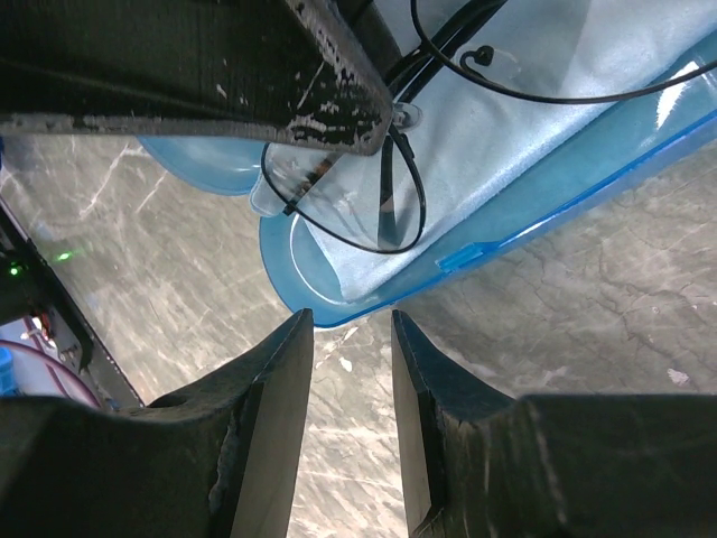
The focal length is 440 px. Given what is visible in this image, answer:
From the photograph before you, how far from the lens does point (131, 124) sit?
0.247 feet

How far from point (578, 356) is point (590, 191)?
0.166 ft

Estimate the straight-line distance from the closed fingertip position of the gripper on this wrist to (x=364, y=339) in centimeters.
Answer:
3.5

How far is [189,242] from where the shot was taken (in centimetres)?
23.8

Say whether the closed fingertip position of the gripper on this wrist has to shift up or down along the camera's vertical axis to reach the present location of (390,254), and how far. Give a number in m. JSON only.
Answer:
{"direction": "up", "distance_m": 0.022}

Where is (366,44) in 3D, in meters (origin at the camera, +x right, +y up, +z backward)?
(0.000, 0.046, -0.091)

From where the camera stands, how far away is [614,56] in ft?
0.314

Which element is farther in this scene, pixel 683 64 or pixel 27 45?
pixel 683 64

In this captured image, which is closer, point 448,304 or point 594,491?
point 594,491

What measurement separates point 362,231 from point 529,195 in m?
0.053

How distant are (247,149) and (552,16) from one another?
11.6 cm

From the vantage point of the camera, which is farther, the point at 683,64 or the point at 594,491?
the point at 683,64

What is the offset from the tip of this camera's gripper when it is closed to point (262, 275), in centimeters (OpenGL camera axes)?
(-4.4, 1.4, -5.9)

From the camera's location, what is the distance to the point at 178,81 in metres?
0.076

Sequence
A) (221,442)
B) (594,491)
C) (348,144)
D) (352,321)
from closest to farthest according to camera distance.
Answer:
(594,491) < (221,442) < (348,144) < (352,321)

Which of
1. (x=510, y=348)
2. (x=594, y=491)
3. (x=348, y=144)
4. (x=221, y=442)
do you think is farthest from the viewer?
(x=510, y=348)

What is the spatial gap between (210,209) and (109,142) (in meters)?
0.093

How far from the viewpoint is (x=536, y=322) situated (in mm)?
134

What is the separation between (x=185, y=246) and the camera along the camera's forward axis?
243 mm

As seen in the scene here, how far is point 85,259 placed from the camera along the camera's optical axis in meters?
0.341

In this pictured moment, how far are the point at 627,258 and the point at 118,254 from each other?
304mm

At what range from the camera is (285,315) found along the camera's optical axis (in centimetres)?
20.9

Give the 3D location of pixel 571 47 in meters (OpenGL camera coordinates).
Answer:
(0.046, 0.049, -0.098)

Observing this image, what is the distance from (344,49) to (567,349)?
0.105 metres

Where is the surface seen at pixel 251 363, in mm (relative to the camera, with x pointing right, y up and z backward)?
(-25, -21, -95)

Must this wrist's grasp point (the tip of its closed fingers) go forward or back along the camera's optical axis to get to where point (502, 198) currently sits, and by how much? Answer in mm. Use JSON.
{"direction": "back", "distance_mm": 27}

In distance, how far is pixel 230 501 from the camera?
0.219ft
